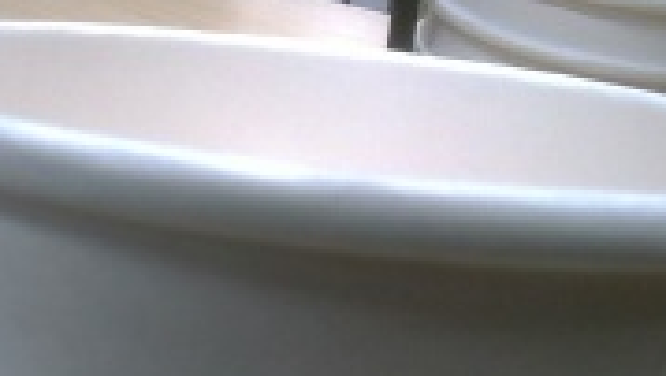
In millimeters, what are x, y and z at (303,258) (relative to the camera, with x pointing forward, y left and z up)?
(40, 2, -4)

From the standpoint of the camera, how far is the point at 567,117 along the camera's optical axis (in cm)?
10.0

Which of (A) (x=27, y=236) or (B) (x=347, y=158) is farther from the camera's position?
(B) (x=347, y=158)

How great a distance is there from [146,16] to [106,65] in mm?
428

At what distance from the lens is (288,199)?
39 mm

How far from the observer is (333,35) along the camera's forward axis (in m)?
0.505

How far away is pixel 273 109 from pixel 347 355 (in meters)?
0.067

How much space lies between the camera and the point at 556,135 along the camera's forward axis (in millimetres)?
100

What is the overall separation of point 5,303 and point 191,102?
6.2 centimetres

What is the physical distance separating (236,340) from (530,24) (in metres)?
0.162

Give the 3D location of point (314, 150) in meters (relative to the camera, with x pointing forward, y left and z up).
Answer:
(0.110, 0.003, 0.005)

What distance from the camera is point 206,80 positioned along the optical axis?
10.4 cm

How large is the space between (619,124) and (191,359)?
6.8 cm

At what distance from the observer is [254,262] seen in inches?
1.59

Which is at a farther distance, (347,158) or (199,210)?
(347,158)

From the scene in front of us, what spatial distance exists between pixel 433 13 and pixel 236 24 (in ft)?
1.039

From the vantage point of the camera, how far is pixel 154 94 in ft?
0.335

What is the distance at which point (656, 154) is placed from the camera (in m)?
0.093

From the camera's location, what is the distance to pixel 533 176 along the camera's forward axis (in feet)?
0.330

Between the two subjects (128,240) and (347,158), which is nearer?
(128,240)

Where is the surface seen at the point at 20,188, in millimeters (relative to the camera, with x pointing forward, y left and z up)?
(40, 16, 0)
